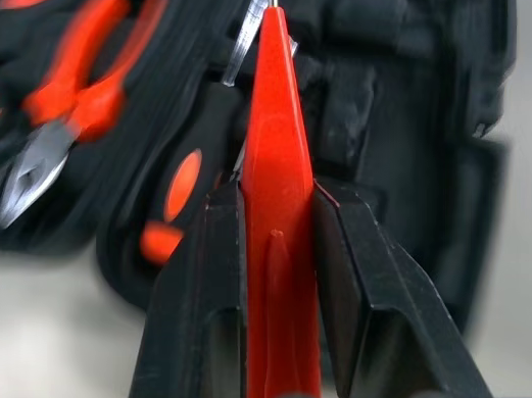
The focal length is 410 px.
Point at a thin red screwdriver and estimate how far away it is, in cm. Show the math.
Location: (273, 162)
Edges: (245, 207), (310, 205)
Size in the image = √((310 - 245)² + (207 - 205)²) = 65 px
Actual size ≈ 1.4 cm
Distance from the camera = focal length · actual size / size in the image = 410 · 1.4 / 65 = 8.8 cm
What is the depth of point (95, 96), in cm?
18.2
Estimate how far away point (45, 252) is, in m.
0.159
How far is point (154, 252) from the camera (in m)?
0.152
